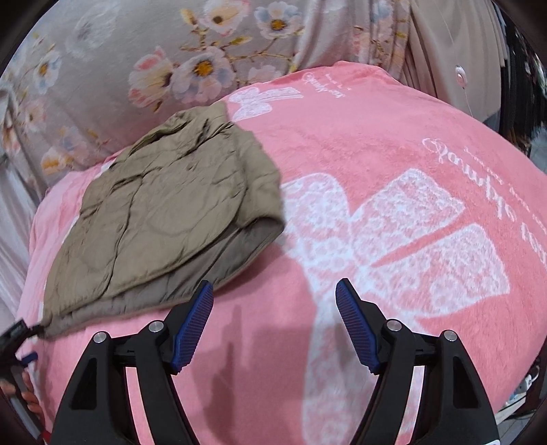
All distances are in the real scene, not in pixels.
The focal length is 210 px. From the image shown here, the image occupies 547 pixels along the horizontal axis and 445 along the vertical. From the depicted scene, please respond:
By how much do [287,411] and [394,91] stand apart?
0.721 m

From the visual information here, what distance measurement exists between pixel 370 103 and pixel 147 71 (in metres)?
0.659

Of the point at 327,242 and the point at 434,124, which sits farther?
the point at 434,124

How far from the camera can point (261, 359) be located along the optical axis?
0.433 ft

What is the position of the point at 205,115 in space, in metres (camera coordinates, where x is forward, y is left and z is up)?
(0.443, 0.168, 0.278)

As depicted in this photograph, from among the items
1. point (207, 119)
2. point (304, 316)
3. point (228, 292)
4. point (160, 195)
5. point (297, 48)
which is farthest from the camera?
point (297, 48)

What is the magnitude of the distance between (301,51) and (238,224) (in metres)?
0.747

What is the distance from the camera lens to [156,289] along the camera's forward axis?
0.554ft

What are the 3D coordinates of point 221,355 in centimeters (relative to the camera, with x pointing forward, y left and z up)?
(13.9, 4.1, -9.6)

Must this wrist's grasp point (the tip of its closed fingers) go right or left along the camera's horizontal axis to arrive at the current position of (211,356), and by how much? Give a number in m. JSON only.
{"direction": "left", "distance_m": 0.051}

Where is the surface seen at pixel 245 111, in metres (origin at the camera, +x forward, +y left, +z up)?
(0.508, 0.078, 0.323)

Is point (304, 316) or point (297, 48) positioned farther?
point (297, 48)

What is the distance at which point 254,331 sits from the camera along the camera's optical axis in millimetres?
148

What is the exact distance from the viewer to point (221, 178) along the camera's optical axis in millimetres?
252

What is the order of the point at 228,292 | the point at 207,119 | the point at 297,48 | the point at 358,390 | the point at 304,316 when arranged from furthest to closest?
the point at 297,48 > the point at 207,119 > the point at 228,292 > the point at 304,316 > the point at 358,390

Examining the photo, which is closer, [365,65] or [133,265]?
[133,265]

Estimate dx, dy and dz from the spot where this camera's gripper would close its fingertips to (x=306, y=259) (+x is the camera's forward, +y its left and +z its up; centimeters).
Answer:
(5.0, -2.6, 1.2)

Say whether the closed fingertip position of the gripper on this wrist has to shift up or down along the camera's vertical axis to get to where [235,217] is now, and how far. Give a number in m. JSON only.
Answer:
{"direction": "up", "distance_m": 0.049}

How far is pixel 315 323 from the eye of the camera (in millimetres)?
142

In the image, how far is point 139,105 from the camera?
51.7 centimetres

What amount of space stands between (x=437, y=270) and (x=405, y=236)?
0.044m

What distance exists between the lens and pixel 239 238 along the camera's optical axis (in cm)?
17.5

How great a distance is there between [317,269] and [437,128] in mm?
378

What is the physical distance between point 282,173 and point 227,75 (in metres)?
0.604

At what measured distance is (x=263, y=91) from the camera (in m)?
0.607

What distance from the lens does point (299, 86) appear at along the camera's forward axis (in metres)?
0.609

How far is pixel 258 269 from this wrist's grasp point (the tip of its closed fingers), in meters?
0.056
